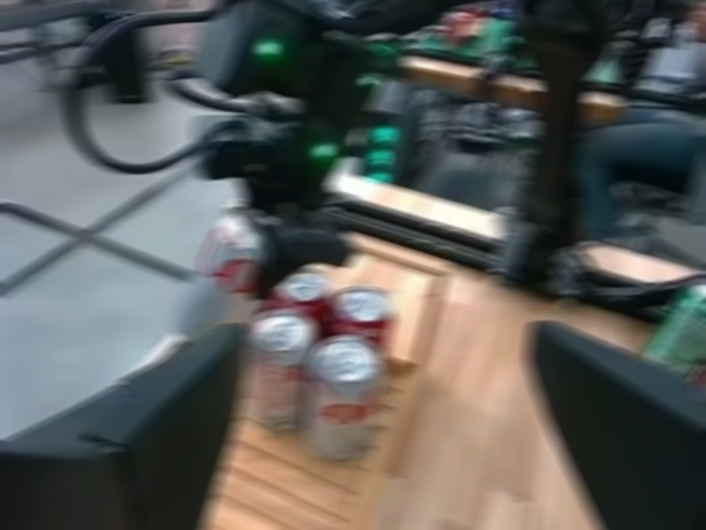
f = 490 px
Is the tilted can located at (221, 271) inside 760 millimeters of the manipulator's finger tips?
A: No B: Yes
B
